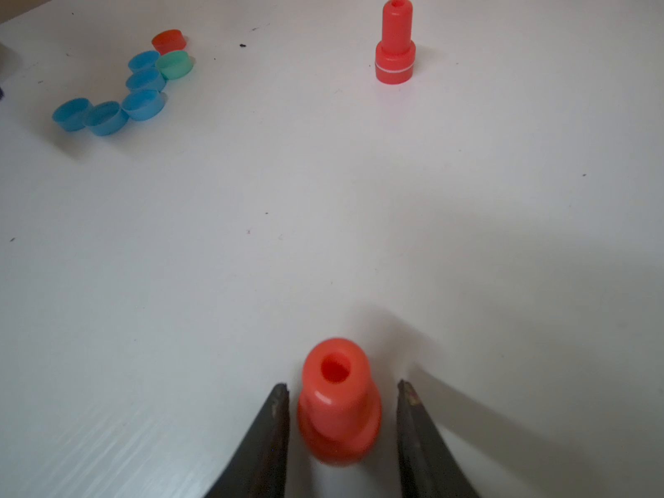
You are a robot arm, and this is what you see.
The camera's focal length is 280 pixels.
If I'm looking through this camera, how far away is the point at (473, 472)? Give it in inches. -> 3 in
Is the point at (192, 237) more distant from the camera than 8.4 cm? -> yes
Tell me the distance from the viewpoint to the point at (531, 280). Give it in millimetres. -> 115 mm
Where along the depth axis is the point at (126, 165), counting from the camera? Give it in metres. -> 0.18 m
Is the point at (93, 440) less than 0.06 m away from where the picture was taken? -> no
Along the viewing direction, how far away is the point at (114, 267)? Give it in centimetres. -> 15 cm
